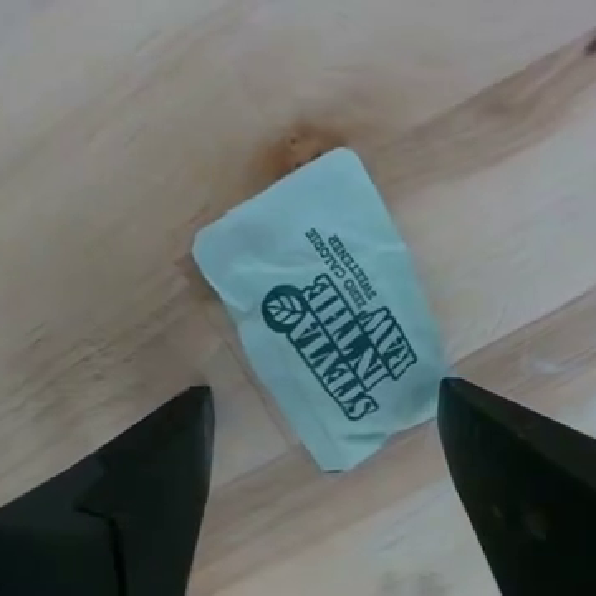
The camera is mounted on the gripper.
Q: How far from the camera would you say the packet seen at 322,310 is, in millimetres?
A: It's about 94 millimetres away.
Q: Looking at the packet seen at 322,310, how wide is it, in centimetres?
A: Maybe 3.3 centimetres.
